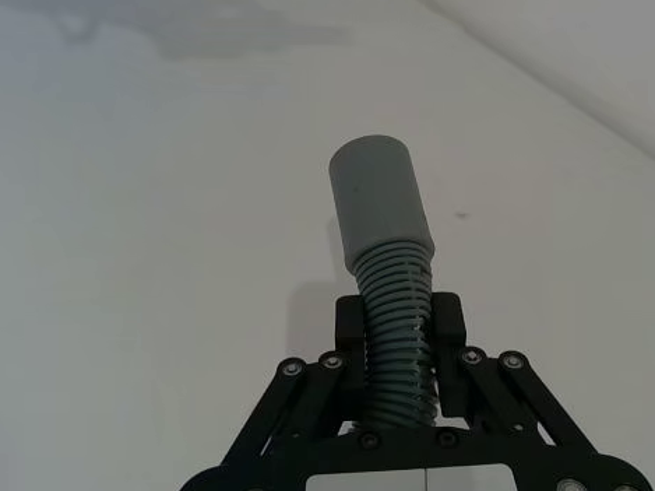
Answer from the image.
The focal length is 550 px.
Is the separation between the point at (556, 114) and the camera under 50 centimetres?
yes
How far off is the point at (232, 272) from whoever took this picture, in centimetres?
about 27.4 centimetres
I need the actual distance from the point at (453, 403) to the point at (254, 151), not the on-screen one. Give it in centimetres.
about 21.3 centimetres
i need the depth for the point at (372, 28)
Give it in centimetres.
about 39.9 centimetres
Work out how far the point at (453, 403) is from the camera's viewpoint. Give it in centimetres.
about 14.8 centimetres
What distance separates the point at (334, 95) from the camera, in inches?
about 13.9 inches
